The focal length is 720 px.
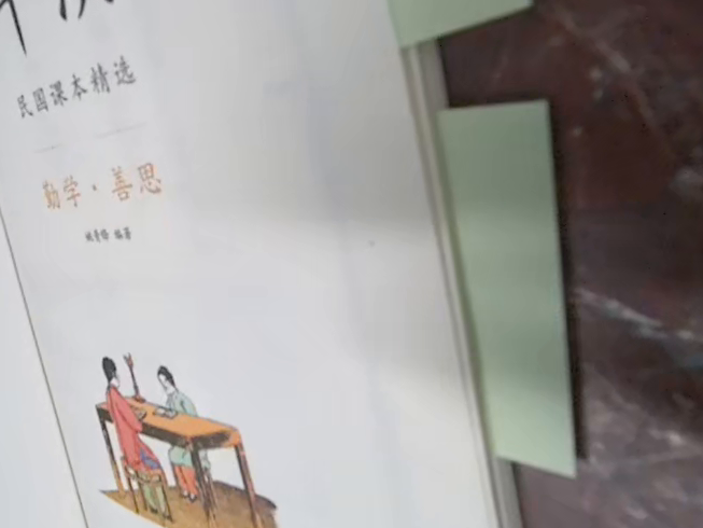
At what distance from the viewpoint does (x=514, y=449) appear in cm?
12.6

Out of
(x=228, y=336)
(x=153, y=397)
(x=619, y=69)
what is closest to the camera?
(x=619, y=69)

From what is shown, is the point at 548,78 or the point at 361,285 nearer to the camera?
the point at 548,78

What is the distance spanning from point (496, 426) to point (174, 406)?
80 millimetres

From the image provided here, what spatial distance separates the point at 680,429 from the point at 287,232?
6.3 cm

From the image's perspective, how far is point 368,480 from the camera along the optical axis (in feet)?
0.475

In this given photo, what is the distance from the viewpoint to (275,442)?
0.157 meters

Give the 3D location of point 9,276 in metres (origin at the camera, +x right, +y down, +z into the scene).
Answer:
(-0.105, 0.004, 0.205)

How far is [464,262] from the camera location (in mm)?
120

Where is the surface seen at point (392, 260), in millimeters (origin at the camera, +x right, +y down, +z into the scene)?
(5, -1, 127)

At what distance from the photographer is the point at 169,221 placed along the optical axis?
0.153 m

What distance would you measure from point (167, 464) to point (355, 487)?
6.0 centimetres

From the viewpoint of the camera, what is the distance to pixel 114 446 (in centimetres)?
19.8

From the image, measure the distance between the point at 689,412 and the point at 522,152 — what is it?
37mm

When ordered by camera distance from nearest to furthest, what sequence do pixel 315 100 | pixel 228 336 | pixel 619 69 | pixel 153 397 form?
pixel 619 69, pixel 315 100, pixel 228 336, pixel 153 397

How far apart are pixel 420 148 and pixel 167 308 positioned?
0.074 metres

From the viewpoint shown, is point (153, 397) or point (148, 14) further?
point (153, 397)

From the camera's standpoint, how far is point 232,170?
13.9 cm

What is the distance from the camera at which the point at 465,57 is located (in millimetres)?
111

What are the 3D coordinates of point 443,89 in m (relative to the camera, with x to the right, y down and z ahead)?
(0.012, -0.024, 0.114)

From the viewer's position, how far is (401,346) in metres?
0.131

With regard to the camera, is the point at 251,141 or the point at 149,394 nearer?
the point at 251,141
